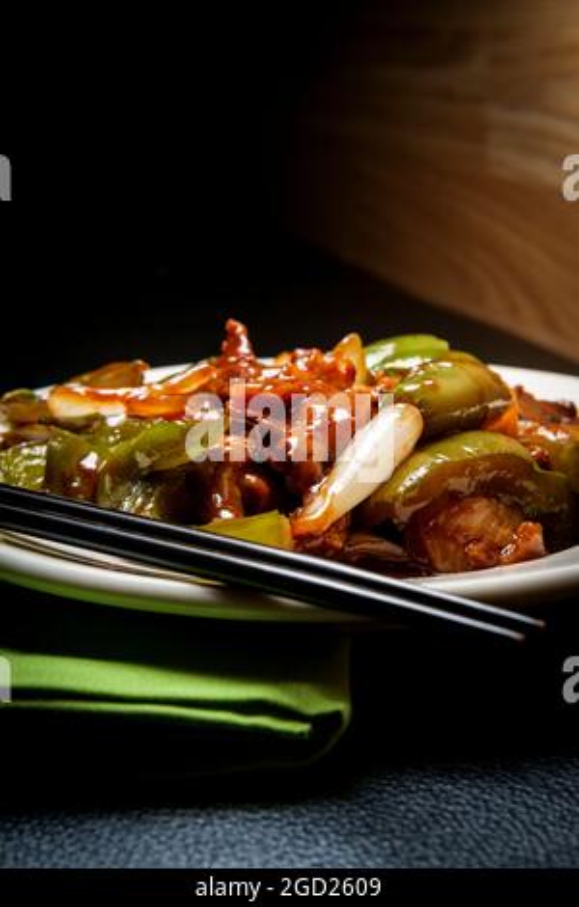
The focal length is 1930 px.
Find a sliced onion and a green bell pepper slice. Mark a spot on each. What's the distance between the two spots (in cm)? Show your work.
Sliced onion: at (361, 467), depth ~ 57.9 cm
Green bell pepper slice: at (454, 392), depth ~ 60.8 cm
Difference across the image ~ 3.8 cm
Depth difference = 60.8 - 57.9 = 2.9 cm
Straight-line distance = sqrt(difference across the image**2 + depth difference**2) = sqrt(3.8**2 + 2.9**2) = 4.8 cm
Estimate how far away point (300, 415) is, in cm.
60.6
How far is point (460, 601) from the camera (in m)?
0.507
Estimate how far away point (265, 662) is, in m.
0.536
